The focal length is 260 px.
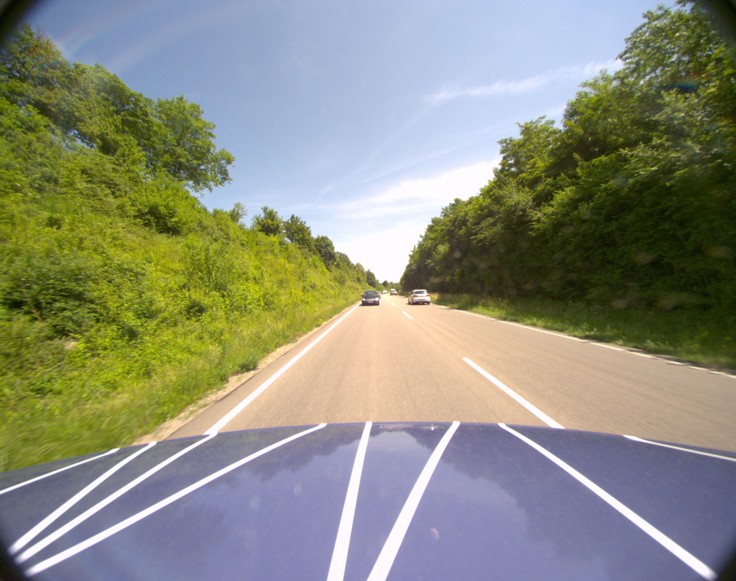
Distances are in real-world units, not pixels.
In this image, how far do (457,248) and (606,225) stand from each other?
103 feet

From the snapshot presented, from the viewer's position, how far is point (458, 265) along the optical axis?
37113 millimetres

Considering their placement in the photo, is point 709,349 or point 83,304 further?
point 83,304

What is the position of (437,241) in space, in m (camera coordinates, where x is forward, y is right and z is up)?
(48.80, 12.93, 9.75)

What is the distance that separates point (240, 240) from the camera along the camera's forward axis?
32642 millimetres

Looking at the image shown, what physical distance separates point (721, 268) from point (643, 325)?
2612 millimetres

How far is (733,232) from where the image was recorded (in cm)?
744

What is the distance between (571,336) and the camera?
8.50 m

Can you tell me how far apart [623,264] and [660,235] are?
1736 millimetres

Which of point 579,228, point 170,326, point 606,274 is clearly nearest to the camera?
point 170,326

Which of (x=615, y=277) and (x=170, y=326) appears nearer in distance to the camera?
(x=170, y=326)

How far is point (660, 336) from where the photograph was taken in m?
7.03

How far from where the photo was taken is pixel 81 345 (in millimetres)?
6183

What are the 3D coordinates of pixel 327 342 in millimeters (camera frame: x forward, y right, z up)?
(8491, -1379, -1601)

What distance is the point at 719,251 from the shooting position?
8.77 m

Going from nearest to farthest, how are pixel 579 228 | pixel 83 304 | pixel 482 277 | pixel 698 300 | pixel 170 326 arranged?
pixel 83 304
pixel 170 326
pixel 698 300
pixel 579 228
pixel 482 277

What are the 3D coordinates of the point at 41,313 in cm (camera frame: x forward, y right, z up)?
(604, -767, -48)

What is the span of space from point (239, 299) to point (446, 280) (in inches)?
1241

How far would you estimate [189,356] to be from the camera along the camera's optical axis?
7.71m

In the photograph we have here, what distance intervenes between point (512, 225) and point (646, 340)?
684 inches

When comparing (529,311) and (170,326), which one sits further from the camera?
(529,311)

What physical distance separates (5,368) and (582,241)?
19.0 m

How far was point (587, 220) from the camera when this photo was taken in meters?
11.9
